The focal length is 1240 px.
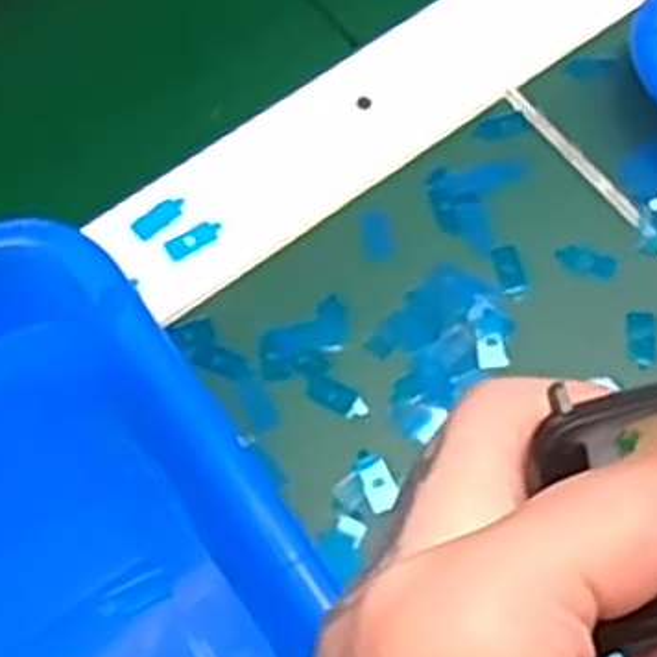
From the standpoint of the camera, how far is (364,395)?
338mm

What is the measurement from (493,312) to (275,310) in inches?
2.41

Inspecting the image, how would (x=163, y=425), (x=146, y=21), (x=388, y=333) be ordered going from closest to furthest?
(x=163, y=425)
(x=388, y=333)
(x=146, y=21)

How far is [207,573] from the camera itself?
0.317m

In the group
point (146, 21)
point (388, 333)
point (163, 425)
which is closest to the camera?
point (163, 425)

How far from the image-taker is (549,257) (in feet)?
1.154

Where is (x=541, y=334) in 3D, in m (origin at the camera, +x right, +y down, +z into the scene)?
(0.059, 0.002, 0.342)

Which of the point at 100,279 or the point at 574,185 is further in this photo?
the point at 574,185

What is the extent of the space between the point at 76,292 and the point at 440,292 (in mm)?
99

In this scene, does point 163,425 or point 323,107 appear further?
point 323,107

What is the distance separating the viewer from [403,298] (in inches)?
13.72

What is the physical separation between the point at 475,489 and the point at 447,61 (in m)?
0.215

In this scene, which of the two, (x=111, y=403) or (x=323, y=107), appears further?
(x=323, y=107)

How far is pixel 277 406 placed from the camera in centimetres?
33.9

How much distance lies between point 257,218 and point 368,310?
4.3cm

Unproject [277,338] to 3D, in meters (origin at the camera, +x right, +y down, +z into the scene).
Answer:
(-0.014, 0.003, 0.346)

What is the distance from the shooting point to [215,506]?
309 mm

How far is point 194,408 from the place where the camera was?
1.015ft

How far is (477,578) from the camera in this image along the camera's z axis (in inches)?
6.34

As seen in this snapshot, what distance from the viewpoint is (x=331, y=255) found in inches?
14.06

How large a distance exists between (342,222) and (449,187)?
3.3 cm

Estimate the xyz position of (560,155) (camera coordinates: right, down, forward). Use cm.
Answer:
(6.9, -5.1, 36.4)
